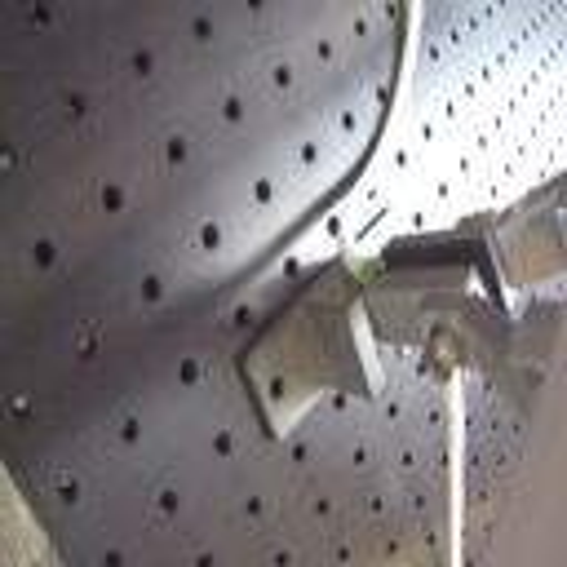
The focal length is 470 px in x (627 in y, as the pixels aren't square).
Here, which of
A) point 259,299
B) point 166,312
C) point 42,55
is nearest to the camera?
point 42,55

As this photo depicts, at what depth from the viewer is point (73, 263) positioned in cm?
12.9

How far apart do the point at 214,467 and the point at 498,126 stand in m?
0.232

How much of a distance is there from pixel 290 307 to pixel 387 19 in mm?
115

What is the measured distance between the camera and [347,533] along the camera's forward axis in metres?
0.200

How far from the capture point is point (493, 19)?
264 millimetres

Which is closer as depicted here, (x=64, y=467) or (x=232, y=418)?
(x=64, y=467)

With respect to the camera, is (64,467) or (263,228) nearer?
(64,467)

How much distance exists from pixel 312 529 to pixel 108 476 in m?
0.090

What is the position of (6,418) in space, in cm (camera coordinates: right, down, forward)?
(-8.2, 2.9, 11.8)

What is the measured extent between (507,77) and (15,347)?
0.297 meters

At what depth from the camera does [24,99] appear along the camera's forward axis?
4.62 inches

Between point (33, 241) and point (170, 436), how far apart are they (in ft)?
0.214

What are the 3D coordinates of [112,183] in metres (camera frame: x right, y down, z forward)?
(-0.054, -0.024, 0.136)

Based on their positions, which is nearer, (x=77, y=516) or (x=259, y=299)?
(x=77, y=516)

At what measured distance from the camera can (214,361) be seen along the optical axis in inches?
6.23

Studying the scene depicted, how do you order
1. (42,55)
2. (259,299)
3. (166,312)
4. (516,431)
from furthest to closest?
(516,431) → (259,299) → (166,312) → (42,55)

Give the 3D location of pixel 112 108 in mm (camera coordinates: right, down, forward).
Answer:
(-54, -42, 134)

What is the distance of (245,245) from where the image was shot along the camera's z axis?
0.539 feet

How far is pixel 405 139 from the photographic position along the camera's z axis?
0.696ft

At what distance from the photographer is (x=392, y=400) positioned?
0.213 meters

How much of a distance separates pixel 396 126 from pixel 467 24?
0.320 feet

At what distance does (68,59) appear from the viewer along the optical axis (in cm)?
12.4
